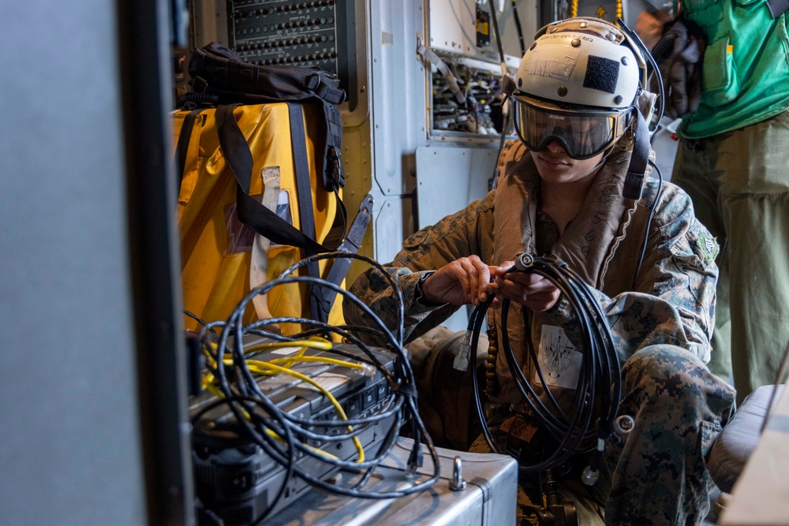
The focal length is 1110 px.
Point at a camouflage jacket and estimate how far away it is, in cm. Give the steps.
Location: (587, 251)
Opposite edges: (353, 283), (716, 267)
Span in the image = √((716 - 353)² + (283 - 267)²) = 363 px
Physical span ≈ 63.1 cm
Depth = focal length · physical span / span in the image = 1110 · 63.1 / 363 = 193.0 cm
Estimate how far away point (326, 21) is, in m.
2.617
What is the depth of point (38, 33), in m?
1.123
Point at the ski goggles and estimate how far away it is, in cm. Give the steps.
Location: (567, 126)
Opposite edges: (515, 120), (622, 132)
Span in the image = √((622 - 515)² + (132 - 120)²) = 108 px
Physical span ≈ 18.6 cm
Depth = focal length · physical span / span in the image = 1110 · 18.6 / 108 = 191.2 cm
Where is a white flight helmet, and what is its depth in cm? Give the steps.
Location: (577, 87)
Opposite edges: (537, 150), (615, 25)
Span in the image = √((615 - 537)² + (150 - 25)²) = 147 px
Physical span ≈ 25.2 cm
Depth = focal length · physical span / span in the image = 1110 · 25.2 / 147 = 190.3 cm
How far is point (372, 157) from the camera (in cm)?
261.2
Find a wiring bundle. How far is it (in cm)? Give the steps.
Location: (590, 380)
Opposite edges: (543, 257), (584, 481)
Span in the image = √((584 - 543)² + (481 - 257)²) = 228 px
Physical span ≈ 34.2 cm
Depth = focal length · physical span / span in the image = 1110 · 34.2 / 228 = 166.5 cm
